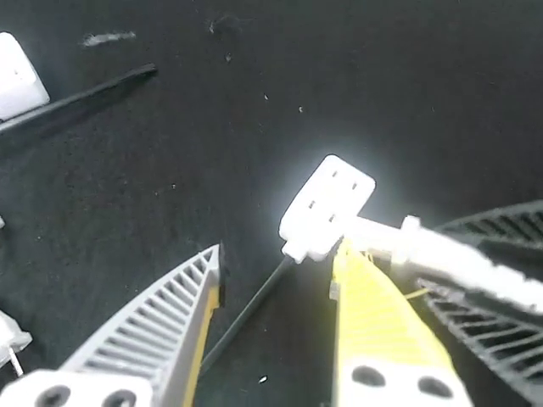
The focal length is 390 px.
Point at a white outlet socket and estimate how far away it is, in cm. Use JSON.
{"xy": [328, 207], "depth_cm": 19.2}
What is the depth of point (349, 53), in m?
0.265
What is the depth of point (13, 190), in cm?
21.1
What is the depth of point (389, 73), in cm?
25.8
